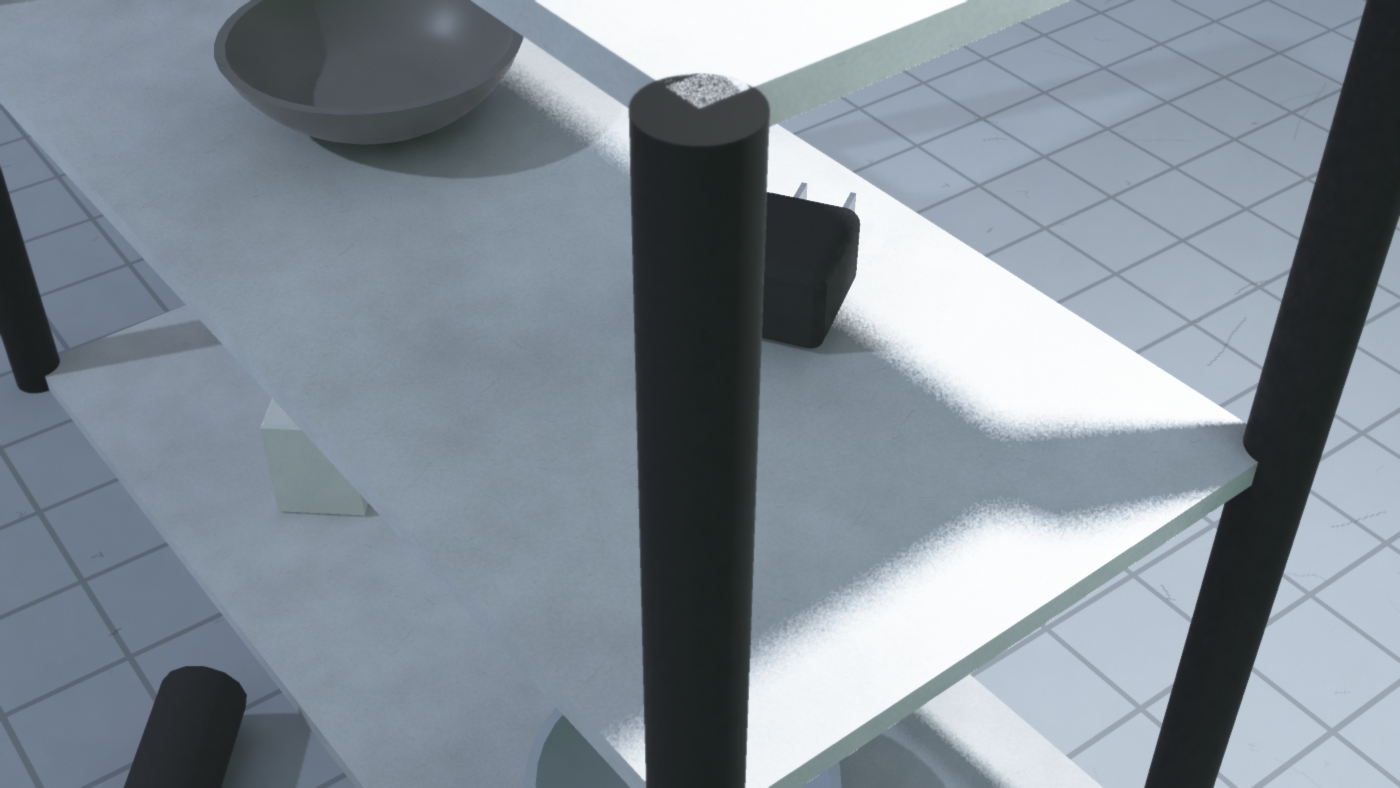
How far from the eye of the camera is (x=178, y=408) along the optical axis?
23.63 inches

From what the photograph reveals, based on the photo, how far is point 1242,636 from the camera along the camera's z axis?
39.9 centimetres

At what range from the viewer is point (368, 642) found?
0.52 metres

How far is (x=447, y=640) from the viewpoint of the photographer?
0.52m

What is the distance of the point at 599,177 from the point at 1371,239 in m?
0.20

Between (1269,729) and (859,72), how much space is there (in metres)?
0.35

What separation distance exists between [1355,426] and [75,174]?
435 millimetres

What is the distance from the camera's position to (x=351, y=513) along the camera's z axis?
55.8 centimetres

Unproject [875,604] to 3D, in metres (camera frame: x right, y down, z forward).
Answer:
(0.035, 0.042, 0.335)

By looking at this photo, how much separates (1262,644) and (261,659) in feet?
1.01

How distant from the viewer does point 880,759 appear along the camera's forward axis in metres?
0.48

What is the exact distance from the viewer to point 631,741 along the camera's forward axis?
309 mm

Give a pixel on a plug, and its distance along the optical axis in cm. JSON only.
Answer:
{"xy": [807, 266], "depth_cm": 38.4}

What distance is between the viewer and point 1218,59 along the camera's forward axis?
80.9 centimetres

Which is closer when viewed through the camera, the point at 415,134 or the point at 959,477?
the point at 959,477

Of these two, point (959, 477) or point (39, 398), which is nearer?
point (959, 477)

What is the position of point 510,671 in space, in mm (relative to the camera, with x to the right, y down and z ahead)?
(-57, 83, 509)

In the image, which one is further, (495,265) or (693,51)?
(495,265)
